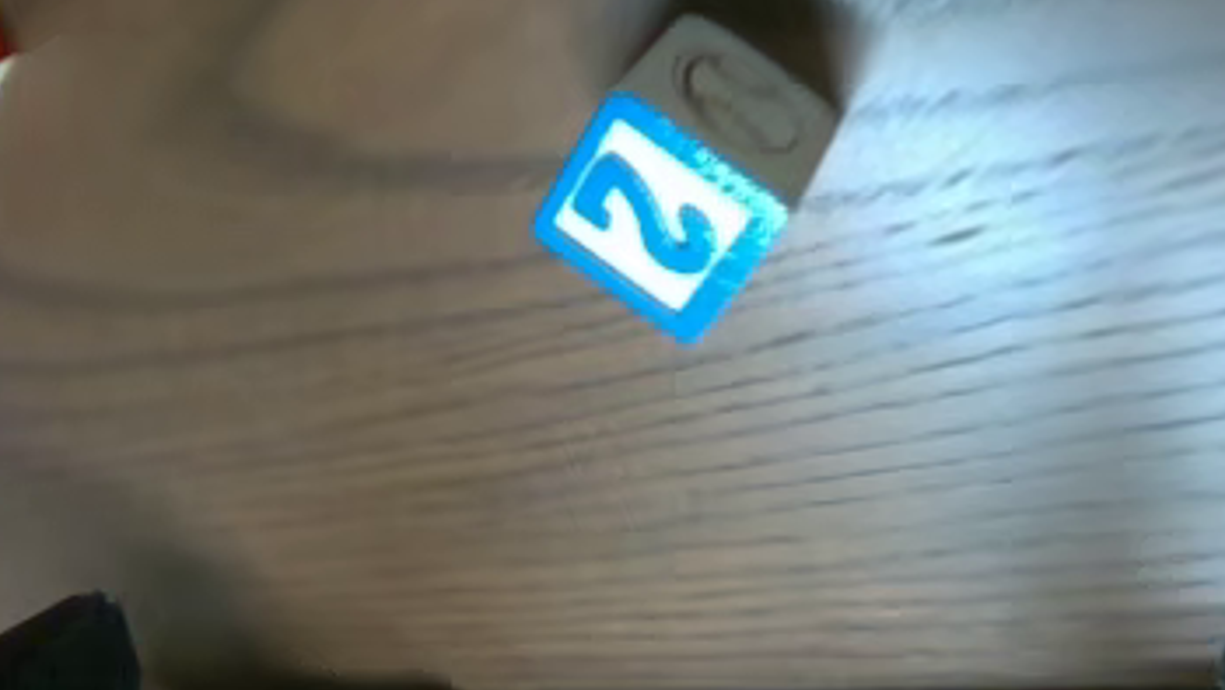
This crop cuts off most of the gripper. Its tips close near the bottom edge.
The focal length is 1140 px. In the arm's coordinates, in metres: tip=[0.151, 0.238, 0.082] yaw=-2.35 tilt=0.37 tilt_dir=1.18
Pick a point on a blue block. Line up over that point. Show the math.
Blue block: at (663, 225)
Where the gripper would land: (890, 163)
Offset right in the image ≈ -0.025 m
Offset up in the image ≈ 0.000 m
Image right, in the arm's axes = (cos(yaw), sin(yaw)) = (cos(-2.35), sin(-2.35)) = (-0.703, -0.711)
Image up, in the arm's axes = (-sin(yaw), cos(yaw)) = (0.711, -0.703)
Move = offset right · image right + offset up · image up = -0.025 · (-0.703, -0.711) + 0.000 · (0.711, -0.703) = (0.018, 0.018) m
Goal = tip + move = (0.151, 0.238) + (0.018, 0.018) = (0.169, 0.256) m
Length of the move = √(0.018² + 0.018²) = 0.025 m
Lined up already (within 0.02 m)? 0.025 ≥ 0.02, so no
